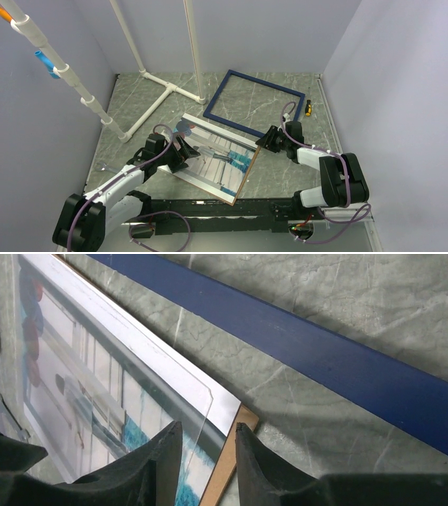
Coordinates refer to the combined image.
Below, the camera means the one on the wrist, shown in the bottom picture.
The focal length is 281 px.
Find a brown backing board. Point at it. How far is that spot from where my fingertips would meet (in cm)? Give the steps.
Where the fingertips would meet: at (207, 427), depth ≈ 14.9 cm
Brown backing board: at (224, 465), depth ≈ 17.9 cm
Forward = object depth - fingertip depth = 17.9 - 14.9 = 3.0 cm
Right of the fingertips ≈ 1.0 cm
Down from the fingertips ≈ 2.8 cm
Distance = sqrt(forward^2 + right^2 + down^2) = sqrt(3.0^2 + 1.0^2 + 2.8^2) = 4.2 cm
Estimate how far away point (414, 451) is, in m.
0.112
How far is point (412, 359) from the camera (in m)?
0.107
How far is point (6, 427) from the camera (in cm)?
66.7
